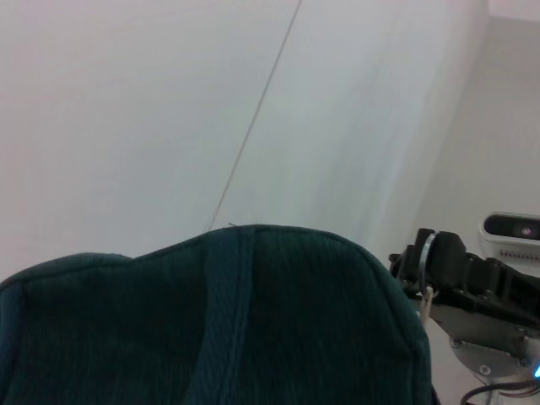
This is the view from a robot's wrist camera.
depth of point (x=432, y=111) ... 1.340 m.
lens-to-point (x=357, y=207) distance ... 1.100 m.
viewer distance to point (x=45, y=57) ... 0.402 m.
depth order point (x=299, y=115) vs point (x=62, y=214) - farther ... Point (x=299, y=115).
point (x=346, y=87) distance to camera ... 0.870 m.
